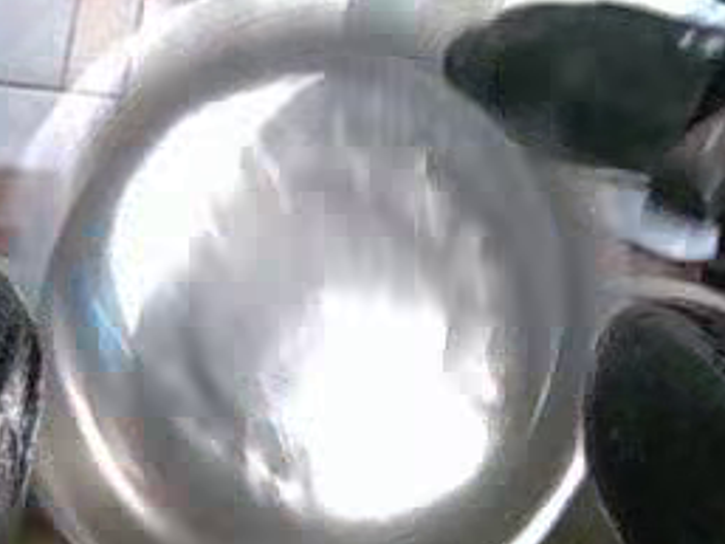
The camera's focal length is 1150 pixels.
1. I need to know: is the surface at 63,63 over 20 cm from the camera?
yes
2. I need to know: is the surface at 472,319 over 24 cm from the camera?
no
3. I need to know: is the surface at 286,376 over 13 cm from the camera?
yes
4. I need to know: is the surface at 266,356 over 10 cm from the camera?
yes
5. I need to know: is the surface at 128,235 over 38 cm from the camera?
no
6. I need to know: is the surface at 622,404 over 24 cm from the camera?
no
